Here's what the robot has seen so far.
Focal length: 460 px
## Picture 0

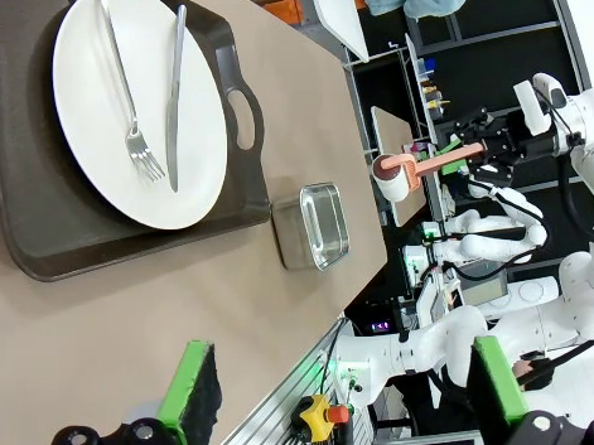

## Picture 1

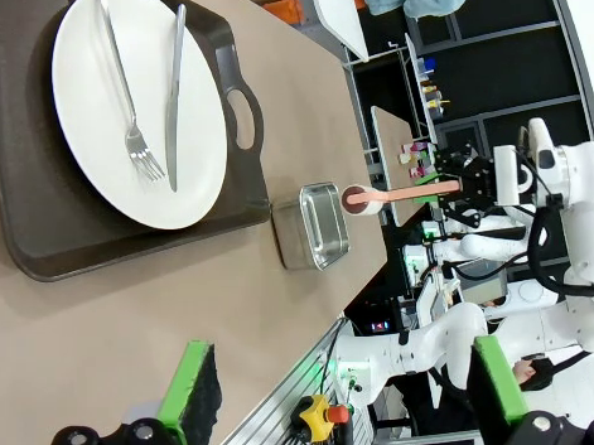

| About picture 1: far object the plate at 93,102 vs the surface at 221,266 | the surface at 221,266 |
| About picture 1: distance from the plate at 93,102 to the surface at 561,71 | 5.04 m |
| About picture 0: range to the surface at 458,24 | 4.54 m |
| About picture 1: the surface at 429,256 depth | 2.18 m |
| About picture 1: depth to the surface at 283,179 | 0.74 m |
